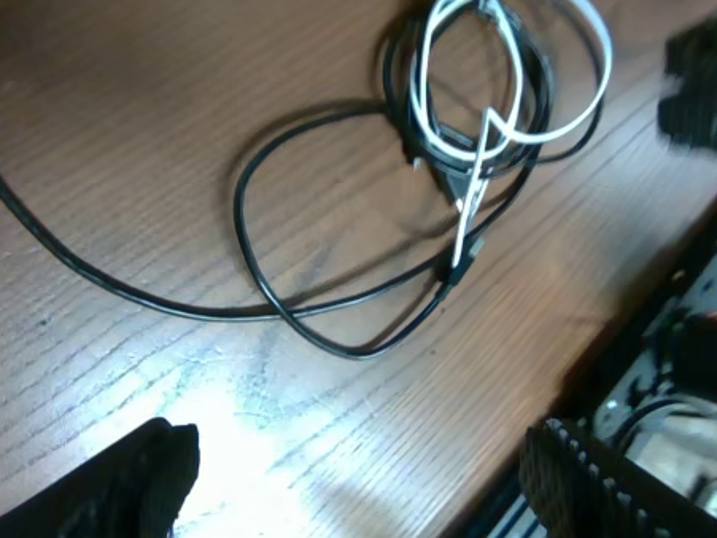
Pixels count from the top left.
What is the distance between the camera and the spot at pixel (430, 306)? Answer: Close to 294 mm.
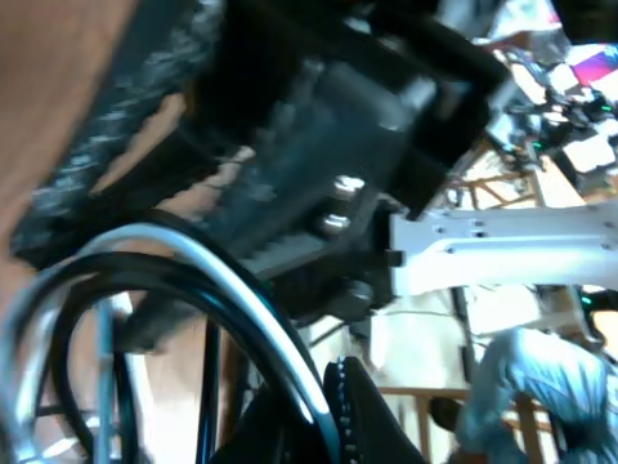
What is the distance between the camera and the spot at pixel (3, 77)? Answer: Close to 343 mm.
